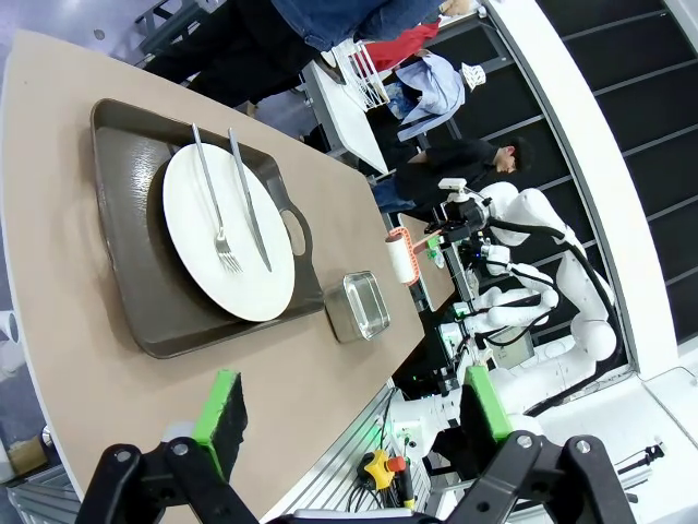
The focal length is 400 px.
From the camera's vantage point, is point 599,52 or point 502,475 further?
point 599,52

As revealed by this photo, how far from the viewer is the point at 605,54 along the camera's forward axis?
371.9 cm

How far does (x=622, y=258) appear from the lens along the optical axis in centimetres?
398.5

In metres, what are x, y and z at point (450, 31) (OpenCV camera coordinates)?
(1.381, -3.183, 4.554)

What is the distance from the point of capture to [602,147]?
12.997 feet

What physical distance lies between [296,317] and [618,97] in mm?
5141

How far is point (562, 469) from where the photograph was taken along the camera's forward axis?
0.306ft

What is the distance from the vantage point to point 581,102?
13.081 feet

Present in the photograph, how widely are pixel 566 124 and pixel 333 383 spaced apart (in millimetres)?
4802

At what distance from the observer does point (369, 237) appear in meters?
1.121

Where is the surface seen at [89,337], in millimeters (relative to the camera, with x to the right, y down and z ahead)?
(-222, 60, 287)

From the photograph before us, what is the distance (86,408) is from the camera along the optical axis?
0.259 metres

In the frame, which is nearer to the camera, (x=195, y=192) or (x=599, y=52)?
(x=195, y=192)

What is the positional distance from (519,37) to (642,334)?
13.256 ft

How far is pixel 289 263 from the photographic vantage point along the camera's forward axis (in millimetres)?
614

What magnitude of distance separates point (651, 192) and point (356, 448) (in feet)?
15.704

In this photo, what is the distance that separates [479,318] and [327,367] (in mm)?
1742

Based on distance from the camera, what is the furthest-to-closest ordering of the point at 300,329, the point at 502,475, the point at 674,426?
the point at 674,426 → the point at 300,329 → the point at 502,475

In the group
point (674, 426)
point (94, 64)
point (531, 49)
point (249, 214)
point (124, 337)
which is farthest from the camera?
point (531, 49)

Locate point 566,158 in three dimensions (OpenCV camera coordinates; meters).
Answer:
(2.769, -1.386, 4.380)

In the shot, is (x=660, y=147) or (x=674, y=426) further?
(x=660, y=147)

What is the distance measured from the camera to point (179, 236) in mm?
415

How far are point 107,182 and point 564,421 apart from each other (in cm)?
460.0
